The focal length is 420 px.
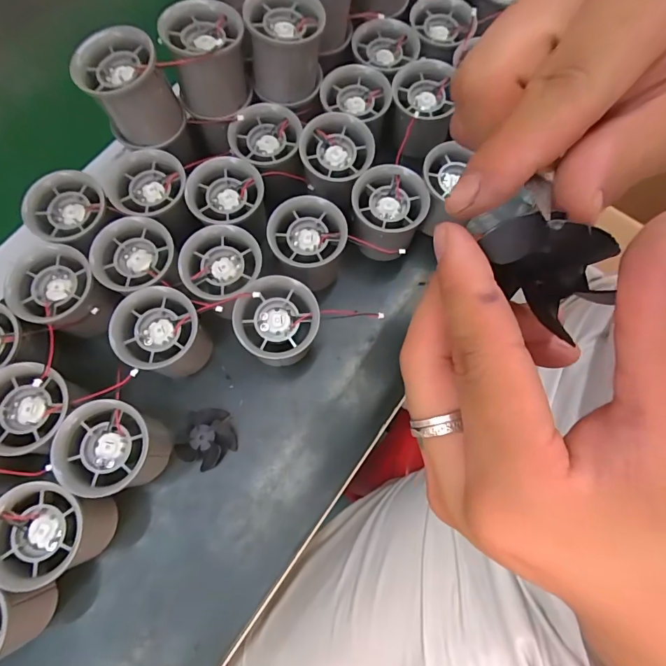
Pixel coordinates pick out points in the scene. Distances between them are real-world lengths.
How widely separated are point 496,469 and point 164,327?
24.4cm

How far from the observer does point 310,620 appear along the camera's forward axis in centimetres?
42.3

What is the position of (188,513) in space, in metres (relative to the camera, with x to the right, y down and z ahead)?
(-0.101, 0.127, 0.296)

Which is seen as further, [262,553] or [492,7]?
[492,7]

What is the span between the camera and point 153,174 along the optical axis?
31.9 cm

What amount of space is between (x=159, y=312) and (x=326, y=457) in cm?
15.7

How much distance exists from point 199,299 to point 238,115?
0.14m

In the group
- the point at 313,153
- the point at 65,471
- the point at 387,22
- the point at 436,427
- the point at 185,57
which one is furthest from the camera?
the point at 387,22

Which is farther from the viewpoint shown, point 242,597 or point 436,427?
point 242,597

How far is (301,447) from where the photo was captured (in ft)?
1.01

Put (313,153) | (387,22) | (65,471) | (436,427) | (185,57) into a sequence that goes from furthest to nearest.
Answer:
(387,22) > (313,153) > (185,57) > (65,471) > (436,427)

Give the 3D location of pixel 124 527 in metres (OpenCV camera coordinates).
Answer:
(-0.144, 0.135, 0.291)

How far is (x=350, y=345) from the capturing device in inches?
13.14

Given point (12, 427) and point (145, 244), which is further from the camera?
point (145, 244)

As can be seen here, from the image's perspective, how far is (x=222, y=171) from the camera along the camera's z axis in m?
0.32

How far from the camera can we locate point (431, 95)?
0.35 m

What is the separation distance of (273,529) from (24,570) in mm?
145

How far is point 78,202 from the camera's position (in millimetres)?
314

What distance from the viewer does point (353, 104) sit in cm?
34.4

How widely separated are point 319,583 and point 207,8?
511mm

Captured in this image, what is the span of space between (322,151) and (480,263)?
24.7 cm

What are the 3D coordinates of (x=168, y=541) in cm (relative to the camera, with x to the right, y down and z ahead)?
(-11.4, 14.4, 29.1)

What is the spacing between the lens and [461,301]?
4.61 inches
